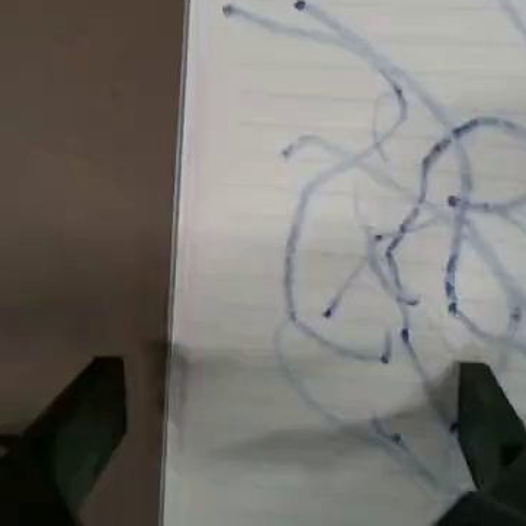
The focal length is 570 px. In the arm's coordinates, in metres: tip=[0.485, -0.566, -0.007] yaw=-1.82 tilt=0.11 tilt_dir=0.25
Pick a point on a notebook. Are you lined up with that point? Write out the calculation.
Notebook: at (481, 103)
Spot straight below the gripper: (294, 368)
Offset right in the picture ≈ 0.047 m
Offset up in the picture ≈ 0.071 m
Picture right, in the arm's axes = (cos(yaw), sin(yaw)) = (cos(-1.82), sin(-1.82)) = (-0.247, -0.969)
Picture up, in the arm's axes = (-sin(yaw), cos(yaw)) = (0.969, -0.247)
Move = offset right · picture right + offset up · picture up = 0.047 · (-0.247, -0.969) + 0.071 · (0.969, -0.247) = (0.057, -0.063) m
New position = tip + move = (0.485, -0.566) + (0.057, -0.063) = (0.542, -0.629) m
Distance to move = √(0.057² + (-0.063)²) = 0.085 m
Lined up (within 0.02 m)? 0.085 ≥ 0.02, so no
